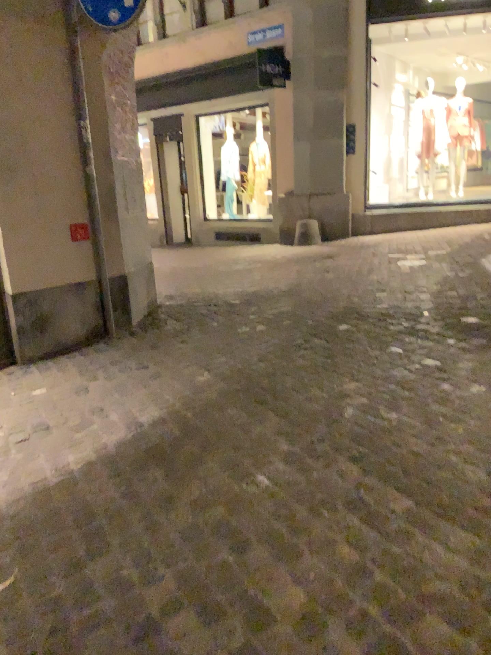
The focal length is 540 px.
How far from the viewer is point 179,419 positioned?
283cm

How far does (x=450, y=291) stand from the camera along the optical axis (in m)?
4.13

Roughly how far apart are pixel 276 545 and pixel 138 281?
10.4 ft

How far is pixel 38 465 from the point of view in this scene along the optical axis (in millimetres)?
2615

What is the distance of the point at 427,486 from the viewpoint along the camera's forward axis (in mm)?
2037

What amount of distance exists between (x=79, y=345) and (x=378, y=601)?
315cm

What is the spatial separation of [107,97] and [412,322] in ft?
9.09

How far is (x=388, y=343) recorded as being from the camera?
3430 mm

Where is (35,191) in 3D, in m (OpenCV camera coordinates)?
(-1.45, -0.89, 3.78)

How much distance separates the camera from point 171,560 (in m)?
1.85

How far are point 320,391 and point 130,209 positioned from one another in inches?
97.4

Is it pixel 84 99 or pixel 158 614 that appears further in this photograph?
pixel 84 99

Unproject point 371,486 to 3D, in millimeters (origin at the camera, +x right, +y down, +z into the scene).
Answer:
(482, 633, 2074)

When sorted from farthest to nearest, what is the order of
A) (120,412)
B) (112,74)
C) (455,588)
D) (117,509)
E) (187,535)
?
(112,74) > (120,412) > (117,509) > (187,535) > (455,588)

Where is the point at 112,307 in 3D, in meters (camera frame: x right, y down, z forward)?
(-1.06, -0.11, 4.36)

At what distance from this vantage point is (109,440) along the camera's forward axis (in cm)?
275

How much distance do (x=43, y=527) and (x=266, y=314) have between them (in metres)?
2.49

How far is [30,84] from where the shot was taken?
3.64 metres

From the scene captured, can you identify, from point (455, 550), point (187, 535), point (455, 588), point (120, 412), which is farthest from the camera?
point (120, 412)

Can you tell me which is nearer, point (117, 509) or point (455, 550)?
point (455, 550)

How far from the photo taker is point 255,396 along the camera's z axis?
2.95m

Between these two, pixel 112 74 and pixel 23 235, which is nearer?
pixel 23 235

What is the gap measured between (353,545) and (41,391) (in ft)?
7.82
